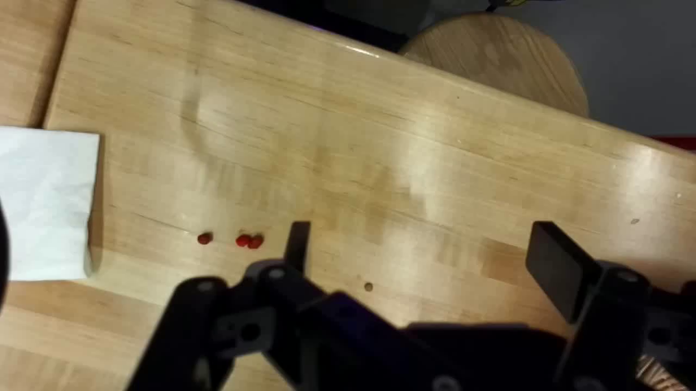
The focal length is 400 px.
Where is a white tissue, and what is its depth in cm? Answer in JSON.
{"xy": [47, 156], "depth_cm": 25.0}
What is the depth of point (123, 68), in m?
0.25
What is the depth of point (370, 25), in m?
1.09
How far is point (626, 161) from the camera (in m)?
0.28
